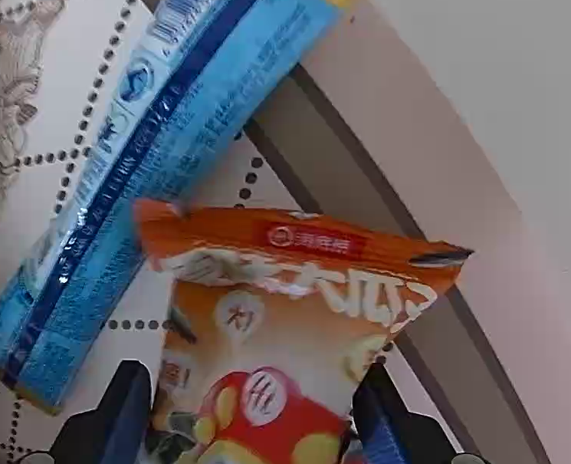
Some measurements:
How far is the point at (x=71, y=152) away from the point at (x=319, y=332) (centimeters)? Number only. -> 9.4
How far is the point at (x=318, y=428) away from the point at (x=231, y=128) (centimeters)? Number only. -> 7.6
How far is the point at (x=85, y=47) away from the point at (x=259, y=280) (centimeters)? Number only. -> 9.4
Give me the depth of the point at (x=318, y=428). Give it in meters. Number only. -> 0.091
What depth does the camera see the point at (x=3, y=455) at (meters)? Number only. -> 0.149
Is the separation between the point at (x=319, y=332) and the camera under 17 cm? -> Yep
